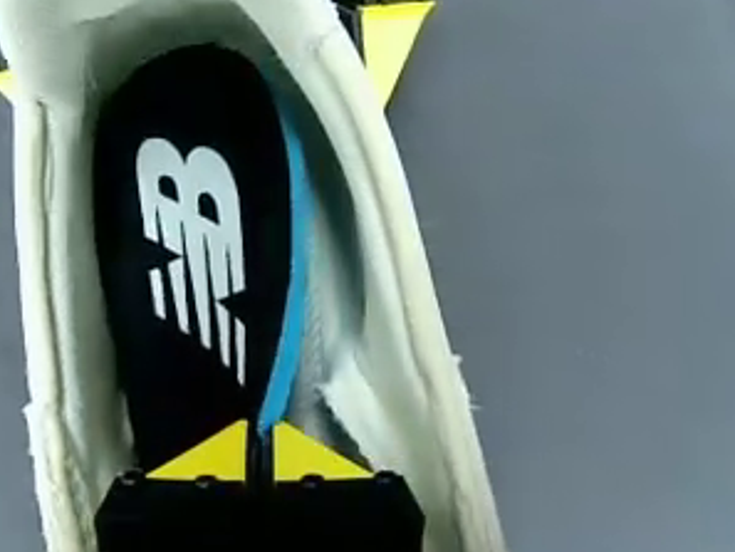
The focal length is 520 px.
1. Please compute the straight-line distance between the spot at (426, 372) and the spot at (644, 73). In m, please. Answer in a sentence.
The distance of the spot at (426, 372) from the spot at (644, 73) is about 0.165 m.
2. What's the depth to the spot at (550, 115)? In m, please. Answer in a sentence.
Measured from the camera, the spot at (550, 115) is 0.175 m away.
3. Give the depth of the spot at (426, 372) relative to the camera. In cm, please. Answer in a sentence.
The spot at (426, 372) appears at a camera distance of 9.5 cm.
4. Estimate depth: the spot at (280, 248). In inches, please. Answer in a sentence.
The spot at (280, 248) sits 3.9 in from the camera.
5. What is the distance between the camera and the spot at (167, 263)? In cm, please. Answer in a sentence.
From the lens, the spot at (167, 263) is about 10.1 cm away.
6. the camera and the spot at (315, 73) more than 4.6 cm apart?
yes
